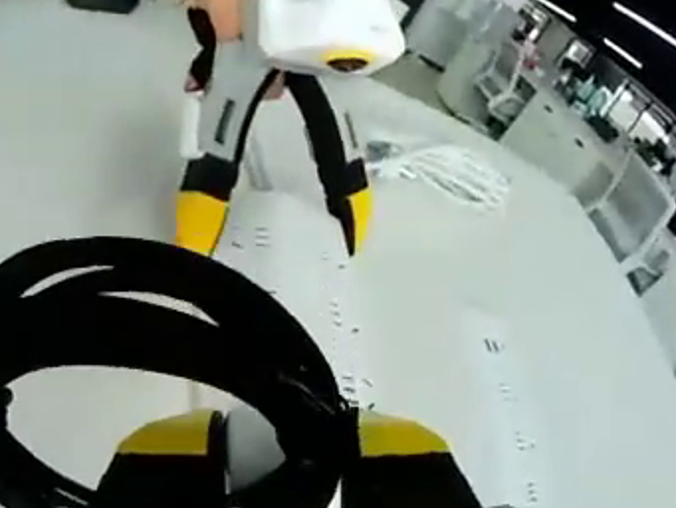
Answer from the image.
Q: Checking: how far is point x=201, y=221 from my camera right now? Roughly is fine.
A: 22 cm
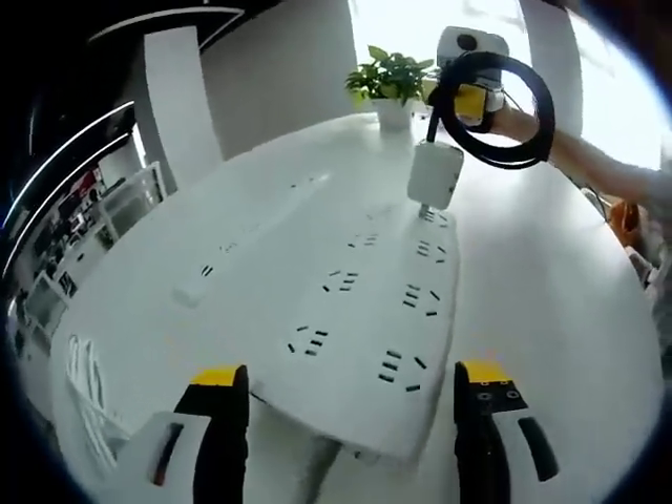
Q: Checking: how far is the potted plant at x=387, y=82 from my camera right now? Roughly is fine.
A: 58 cm
